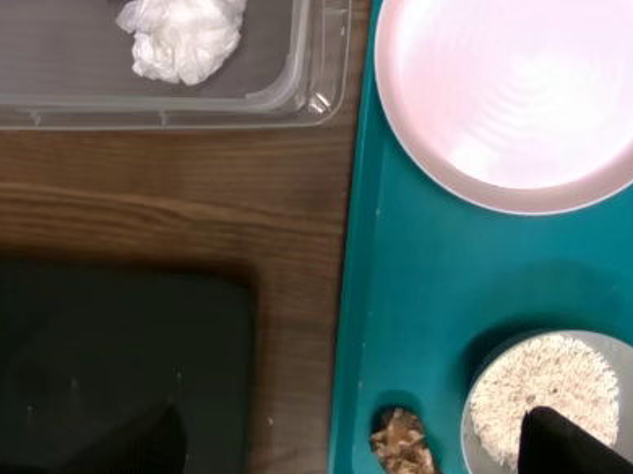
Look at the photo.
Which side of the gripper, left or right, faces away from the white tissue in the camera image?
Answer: right
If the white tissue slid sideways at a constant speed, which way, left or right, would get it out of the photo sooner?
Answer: left
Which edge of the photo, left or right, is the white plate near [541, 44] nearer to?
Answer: right
